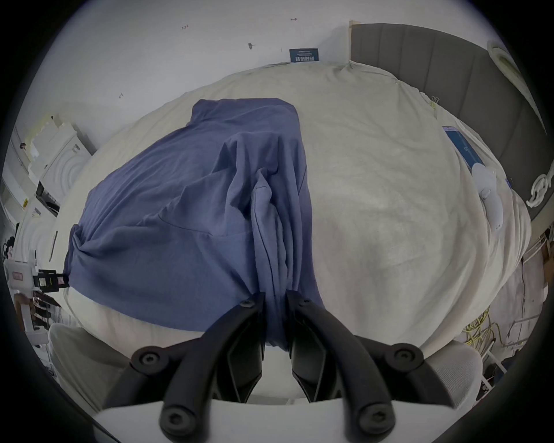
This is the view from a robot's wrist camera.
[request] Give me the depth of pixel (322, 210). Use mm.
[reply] 159
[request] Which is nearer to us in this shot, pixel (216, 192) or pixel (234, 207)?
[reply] pixel (234, 207)
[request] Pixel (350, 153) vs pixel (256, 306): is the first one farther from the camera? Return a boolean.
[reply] True
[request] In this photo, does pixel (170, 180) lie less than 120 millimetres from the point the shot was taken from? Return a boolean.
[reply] False
